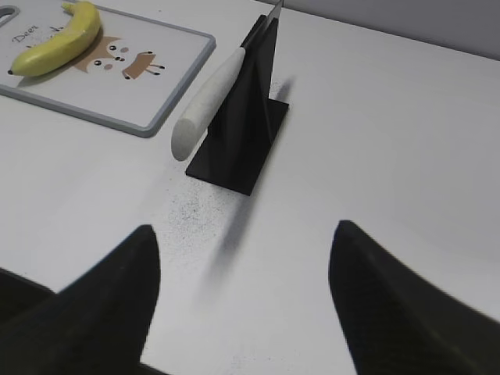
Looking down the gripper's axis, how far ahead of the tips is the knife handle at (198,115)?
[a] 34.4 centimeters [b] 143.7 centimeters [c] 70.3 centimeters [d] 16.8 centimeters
d
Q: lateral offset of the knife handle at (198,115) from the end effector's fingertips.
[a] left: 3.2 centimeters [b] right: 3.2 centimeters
a
